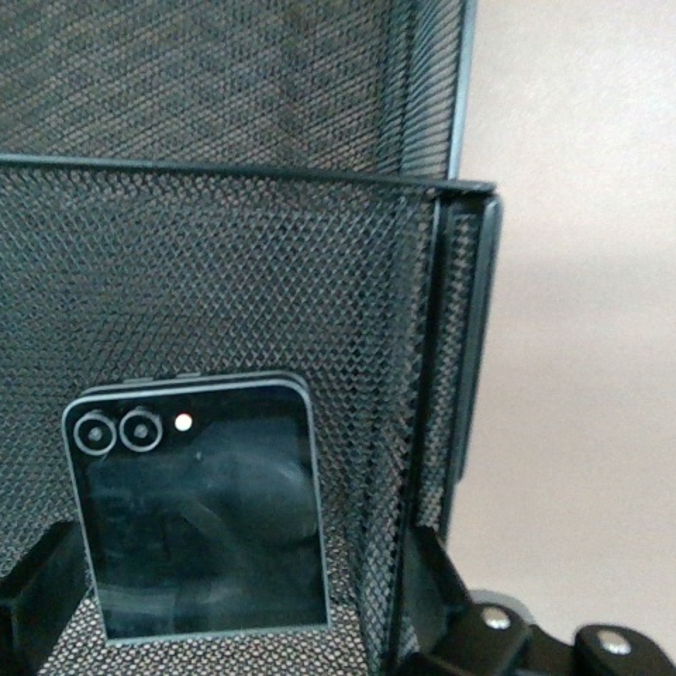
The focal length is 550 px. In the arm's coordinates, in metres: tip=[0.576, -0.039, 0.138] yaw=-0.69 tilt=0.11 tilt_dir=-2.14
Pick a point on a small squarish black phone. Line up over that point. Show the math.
Small squarish black phone: pixel (199, 507)
Spot straight below the gripper: (249, 537)
Gap right in the picture ≈ -0.015 m
Gap up in the picture ≈ 0.010 m
Picture right, in the arm's axes = (cos(yaw), sin(yaw)) = (cos(-0.69), sin(-0.69)) = (0.771, -0.637)
Picture up, in the arm's axes = (-sin(yaw), cos(yaw)) = (0.637, 0.771)
Move = gap right * picture right + gap up * picture up = -0.015 * (0.771, -0.637) + 0.010 * (0.637, 0.771) = (-0.005, 0.017) m
Goal = tip + move = (0.576, -0.039) + (-0.005, 0.017) = (0.571, -0.022) m
Length of the move = sqrt((-0.005)^2 + 0.017^2) = 0.018 m
Lined up before moving (within 0.02 m)? 0.018 < 0.02, so yes
